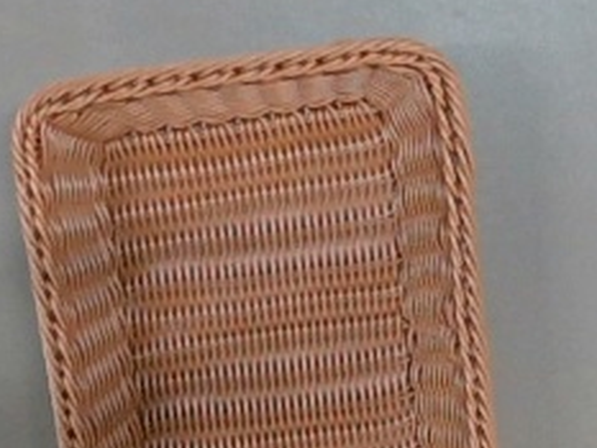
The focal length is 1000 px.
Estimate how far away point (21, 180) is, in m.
0.541
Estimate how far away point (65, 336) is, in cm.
55.4
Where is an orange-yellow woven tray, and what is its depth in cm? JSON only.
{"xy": [252, 244], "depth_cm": 59.5}
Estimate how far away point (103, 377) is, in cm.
58.4
